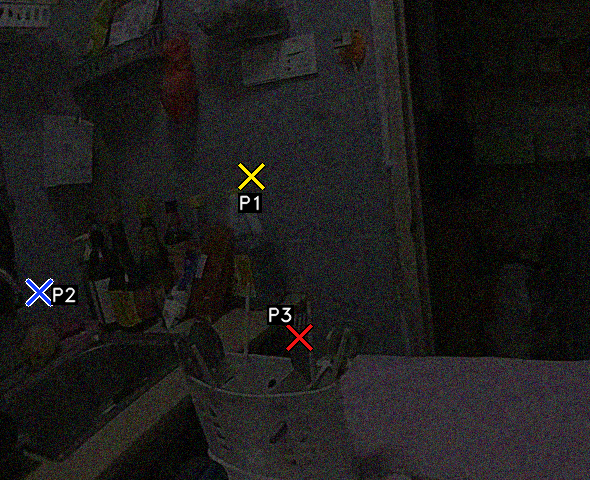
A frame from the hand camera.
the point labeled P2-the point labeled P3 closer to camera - The point labeled P3
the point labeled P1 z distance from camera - 112.3cm
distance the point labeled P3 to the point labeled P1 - 66.0cm
